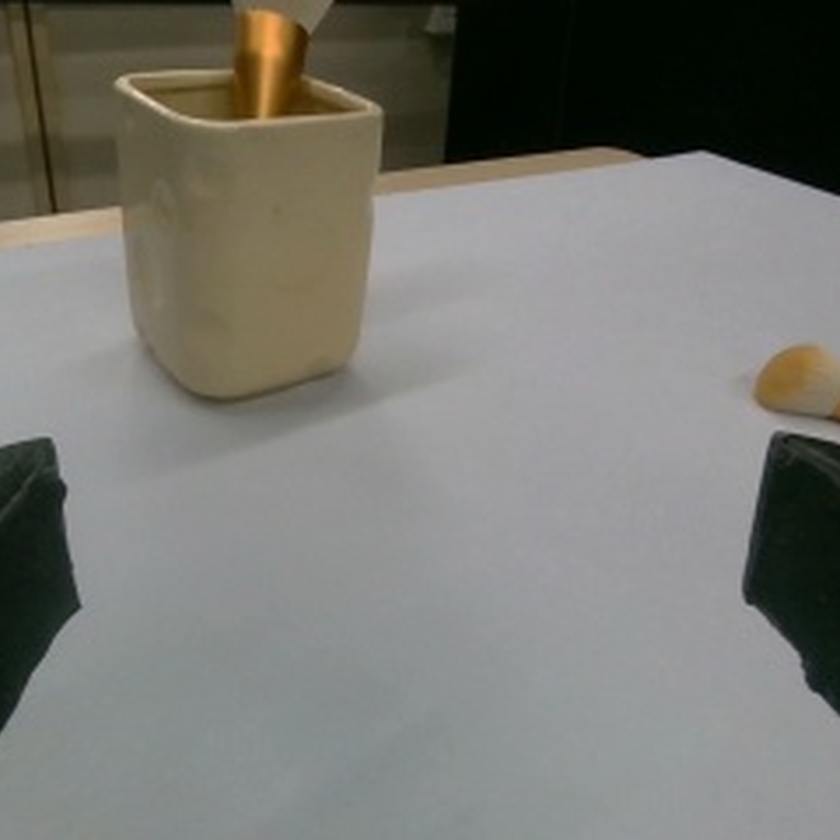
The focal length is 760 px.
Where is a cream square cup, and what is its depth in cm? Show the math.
Position in the image: (246, 225)
Endpoints: (248, 120), (248, 393)
Span in the image = 393 - 120 = 273 px
True span ≈ 10.1 cm
Depth = focal length · true span / span in the image = 760 · 10.1 / 273 = 28.1 cm
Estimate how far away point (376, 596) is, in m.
0.225
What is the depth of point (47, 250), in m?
0.415
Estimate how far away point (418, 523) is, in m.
0.253
